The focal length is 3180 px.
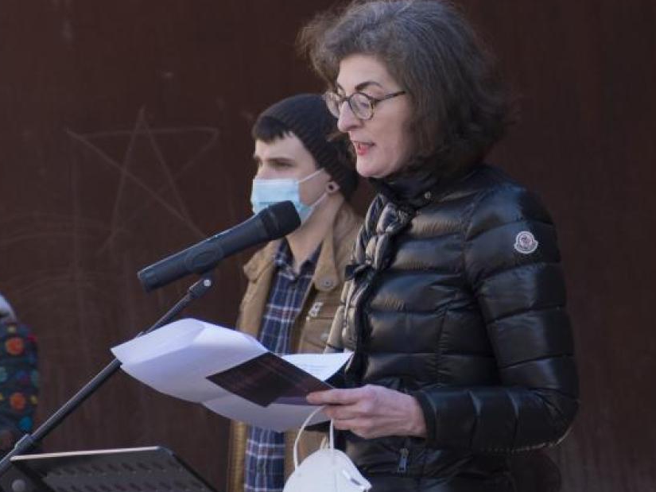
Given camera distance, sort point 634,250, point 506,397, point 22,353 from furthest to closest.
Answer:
point 634,250
point 22,353
point 506,397

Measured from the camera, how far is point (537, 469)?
6.17m

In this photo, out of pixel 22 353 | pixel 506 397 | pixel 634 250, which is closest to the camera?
pixel 506 397

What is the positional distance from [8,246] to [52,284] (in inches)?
10.0

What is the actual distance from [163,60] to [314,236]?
3.94 m

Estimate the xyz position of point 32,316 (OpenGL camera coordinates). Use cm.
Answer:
(-121, -29, -1305)

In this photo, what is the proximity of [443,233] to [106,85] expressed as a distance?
270 inches

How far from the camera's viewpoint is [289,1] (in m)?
12.2

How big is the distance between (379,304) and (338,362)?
29 cm

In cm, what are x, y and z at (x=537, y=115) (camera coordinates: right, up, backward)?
(75, 47, -1144)

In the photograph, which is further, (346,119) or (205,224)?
(205,224)

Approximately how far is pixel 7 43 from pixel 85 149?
55 cm

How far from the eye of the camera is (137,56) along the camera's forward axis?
41.6ft

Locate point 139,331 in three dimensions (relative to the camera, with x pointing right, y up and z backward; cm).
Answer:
(-75, -34, -1273)

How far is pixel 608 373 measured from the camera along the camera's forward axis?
447 inches

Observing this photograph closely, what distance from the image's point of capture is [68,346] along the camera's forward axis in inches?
511

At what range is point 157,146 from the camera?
1267 centimetres

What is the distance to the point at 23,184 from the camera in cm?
1300

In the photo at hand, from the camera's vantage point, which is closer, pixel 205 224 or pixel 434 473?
pixel 434 473

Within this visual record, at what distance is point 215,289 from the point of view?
1270cm

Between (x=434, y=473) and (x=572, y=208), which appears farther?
(x=572, y=208)

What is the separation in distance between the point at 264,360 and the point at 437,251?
0.67m

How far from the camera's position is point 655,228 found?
11153 mm
